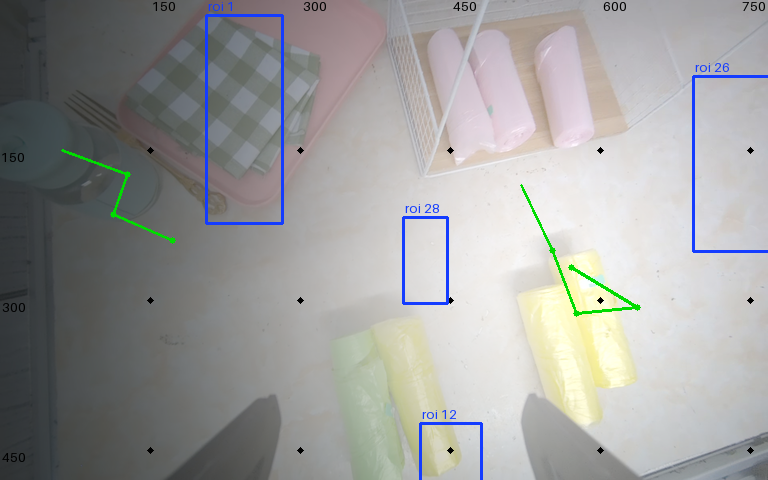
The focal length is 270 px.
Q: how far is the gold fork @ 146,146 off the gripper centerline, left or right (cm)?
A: 28.9 cm to the left
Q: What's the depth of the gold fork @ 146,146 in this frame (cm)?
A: about 31.4 cm
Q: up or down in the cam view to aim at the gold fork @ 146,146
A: up
